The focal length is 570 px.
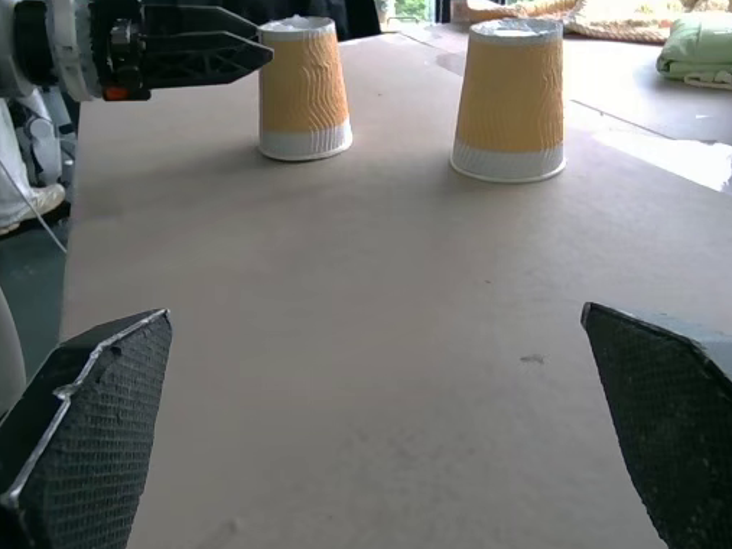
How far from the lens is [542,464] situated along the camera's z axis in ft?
0.614

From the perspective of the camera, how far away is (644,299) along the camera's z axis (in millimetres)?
255

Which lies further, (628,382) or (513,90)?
(513,90)

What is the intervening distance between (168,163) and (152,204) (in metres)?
0.075

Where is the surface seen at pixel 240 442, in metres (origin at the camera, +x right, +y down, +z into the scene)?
(-0.044, 0.059, 0.199)

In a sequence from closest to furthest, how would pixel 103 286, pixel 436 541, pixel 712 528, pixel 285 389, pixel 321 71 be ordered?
pixel 712 528 < pixel 436 541 < pixel 285 389 < pixel 103 286 < pixel 321 71

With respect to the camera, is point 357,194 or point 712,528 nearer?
point 712,528

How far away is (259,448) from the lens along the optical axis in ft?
0.646

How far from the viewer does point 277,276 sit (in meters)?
0.289

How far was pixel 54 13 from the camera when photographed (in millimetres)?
304

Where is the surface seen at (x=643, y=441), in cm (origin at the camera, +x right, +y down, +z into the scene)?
(4.0, 2.4, 8.7)

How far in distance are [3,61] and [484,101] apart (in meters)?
0.289

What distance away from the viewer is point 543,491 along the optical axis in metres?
0.179

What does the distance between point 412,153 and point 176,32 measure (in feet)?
0.586

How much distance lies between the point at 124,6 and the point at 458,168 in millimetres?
229

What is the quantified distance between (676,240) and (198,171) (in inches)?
12.10

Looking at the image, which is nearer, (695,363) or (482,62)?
(695,363)

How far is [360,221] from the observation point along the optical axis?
1.096 feet

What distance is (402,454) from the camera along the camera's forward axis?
0.194 m

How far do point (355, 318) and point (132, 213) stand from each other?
185 mm

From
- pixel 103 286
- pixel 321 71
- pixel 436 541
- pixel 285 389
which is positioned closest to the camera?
pixel 436 541

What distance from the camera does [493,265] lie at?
0.943ft

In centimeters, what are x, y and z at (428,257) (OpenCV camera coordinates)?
(3.1, -0.9, 29.7)
